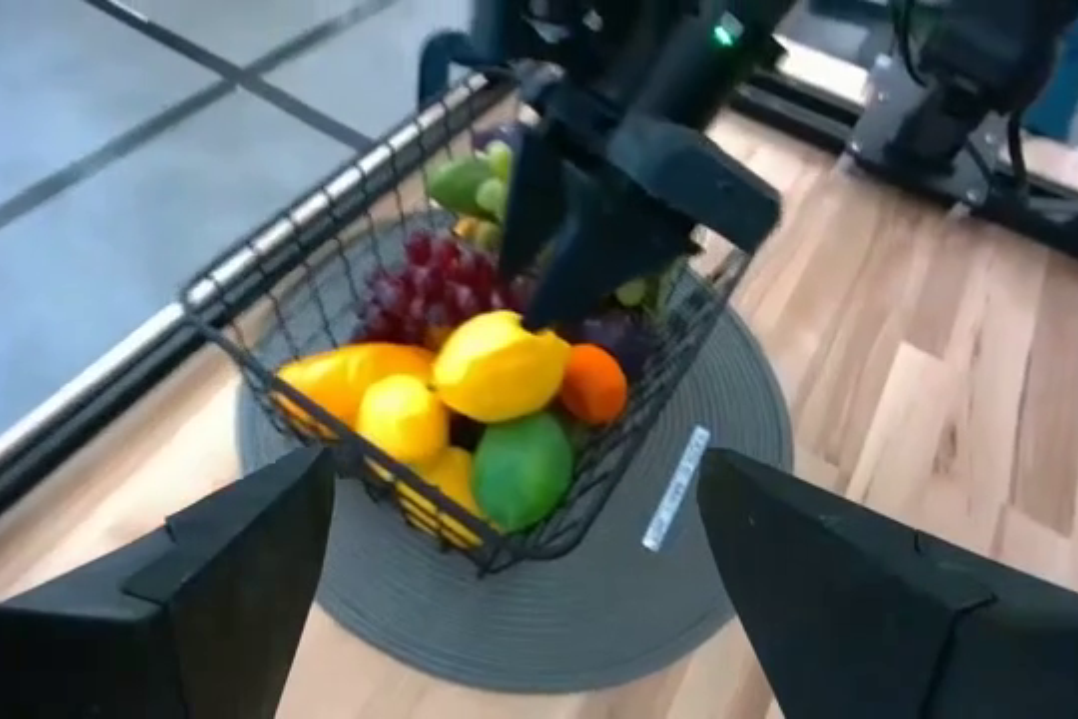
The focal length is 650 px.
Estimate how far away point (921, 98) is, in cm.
57.9
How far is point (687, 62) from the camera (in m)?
0.23
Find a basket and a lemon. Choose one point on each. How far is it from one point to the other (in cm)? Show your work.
Basket: pixel (274, 296), depth ≈ 46.7 cm
Lemon: pixel (402, 416), depth ≈ 32.2 cm
Difference in the image plane ≈ 13.1 cm
Depth difference = 46.7 − 32.2 = 14.5 cm
Total distance = √(difference in the image plane² + depth difference²) = √(13.1² + 14.5²) = 19.5 cm
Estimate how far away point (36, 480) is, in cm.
37.2
